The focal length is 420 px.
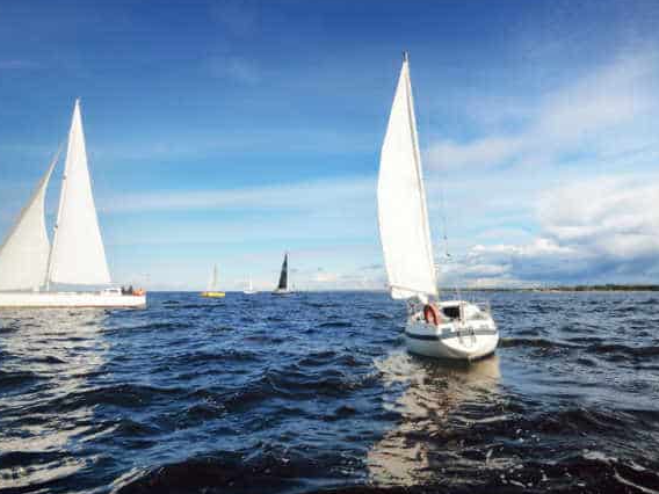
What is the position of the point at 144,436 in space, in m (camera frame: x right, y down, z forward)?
(-3.72, 3.89, 9.17)

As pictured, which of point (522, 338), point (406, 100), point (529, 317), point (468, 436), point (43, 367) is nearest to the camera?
point (468, 436)

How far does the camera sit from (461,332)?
1580cm

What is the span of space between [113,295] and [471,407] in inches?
2007

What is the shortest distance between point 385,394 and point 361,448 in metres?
4.53

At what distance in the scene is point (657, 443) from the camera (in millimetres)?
7488

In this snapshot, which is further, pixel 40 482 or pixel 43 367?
pixel 43 367

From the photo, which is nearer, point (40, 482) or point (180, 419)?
point (40, 482)

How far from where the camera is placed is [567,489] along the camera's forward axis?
19.3 feet

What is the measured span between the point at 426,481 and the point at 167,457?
4533 millimetres

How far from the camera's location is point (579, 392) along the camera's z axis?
11.6 m

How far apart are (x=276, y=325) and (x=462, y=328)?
2441cm

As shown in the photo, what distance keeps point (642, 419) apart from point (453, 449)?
194 inches

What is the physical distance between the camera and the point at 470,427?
899 cm

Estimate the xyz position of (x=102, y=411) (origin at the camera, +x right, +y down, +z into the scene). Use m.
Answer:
(-5.49, 4.04, 11.11)

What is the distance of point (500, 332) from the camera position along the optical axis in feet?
92.6

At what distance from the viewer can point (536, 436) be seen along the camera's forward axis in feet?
26.9

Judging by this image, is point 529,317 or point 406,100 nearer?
point 406,100

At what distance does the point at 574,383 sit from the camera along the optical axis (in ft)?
42.2

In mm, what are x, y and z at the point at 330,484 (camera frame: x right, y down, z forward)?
(43, 3601, 6492)

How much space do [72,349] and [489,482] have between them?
68.0 feet

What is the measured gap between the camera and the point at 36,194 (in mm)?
43325

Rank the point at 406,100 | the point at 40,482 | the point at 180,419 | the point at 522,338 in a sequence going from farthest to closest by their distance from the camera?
1. the point at 522,338
2. the point at 406,100
3. the point at 180,419
4. the point at 40,482
